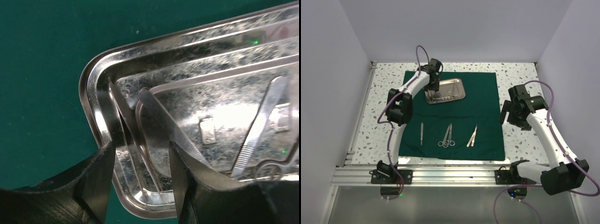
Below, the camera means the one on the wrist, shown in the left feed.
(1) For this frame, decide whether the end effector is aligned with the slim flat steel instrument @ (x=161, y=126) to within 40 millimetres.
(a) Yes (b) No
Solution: a
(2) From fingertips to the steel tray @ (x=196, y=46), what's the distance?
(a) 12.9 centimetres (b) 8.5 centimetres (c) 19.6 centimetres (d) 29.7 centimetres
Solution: b
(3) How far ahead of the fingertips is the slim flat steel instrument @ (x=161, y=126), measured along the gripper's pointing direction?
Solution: 1.6 centimetres.
